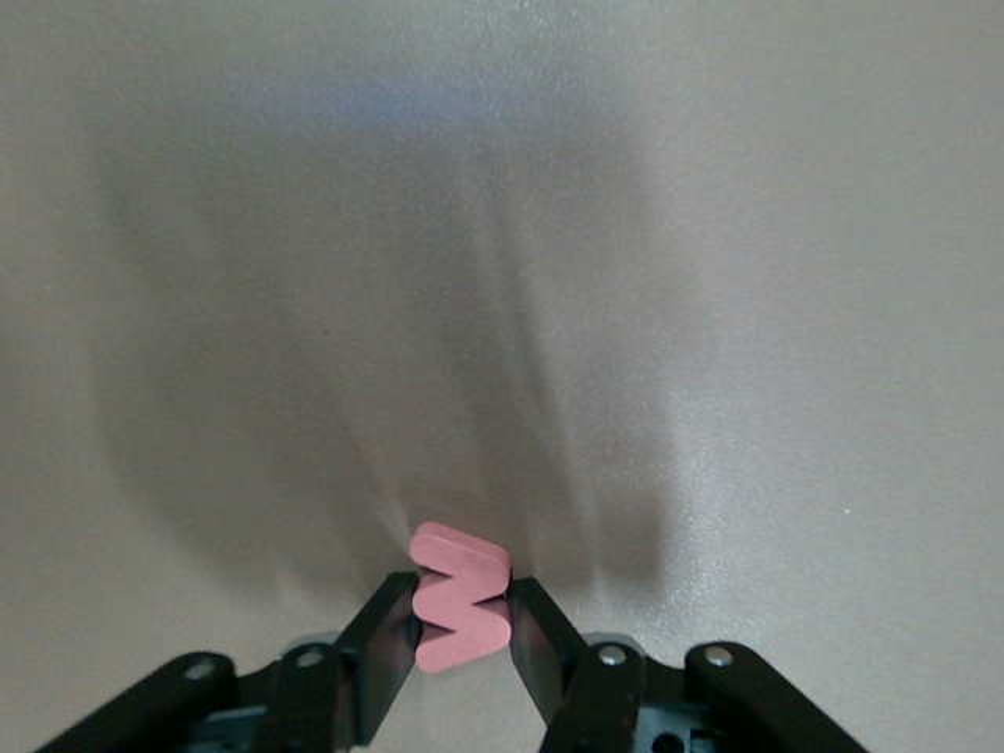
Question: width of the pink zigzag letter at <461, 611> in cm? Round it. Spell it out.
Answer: Two centimetres

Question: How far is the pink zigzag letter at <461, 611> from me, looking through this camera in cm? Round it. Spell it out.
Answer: Fifteen centimetres

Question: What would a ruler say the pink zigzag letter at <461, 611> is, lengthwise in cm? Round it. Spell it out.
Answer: Three centimetres

